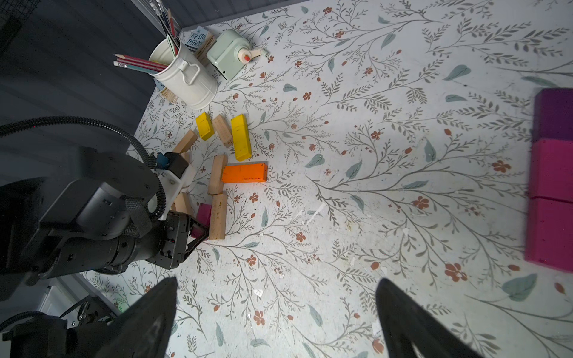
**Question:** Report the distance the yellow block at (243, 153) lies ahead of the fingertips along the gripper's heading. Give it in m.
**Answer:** I'd say 0.292 m.

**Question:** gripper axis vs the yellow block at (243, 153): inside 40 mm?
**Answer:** no

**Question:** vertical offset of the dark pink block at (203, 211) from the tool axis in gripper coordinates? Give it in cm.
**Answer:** It's 13.8 cm down.

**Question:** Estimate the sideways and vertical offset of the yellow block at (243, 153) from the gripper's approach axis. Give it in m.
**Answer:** Move the gripper 0.067 m left and 0.046 m down.

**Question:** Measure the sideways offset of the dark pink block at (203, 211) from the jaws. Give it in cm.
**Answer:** I'd say 14.1 cm left.

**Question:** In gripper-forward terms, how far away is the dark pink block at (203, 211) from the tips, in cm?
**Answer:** Estimated 24.7 cm.

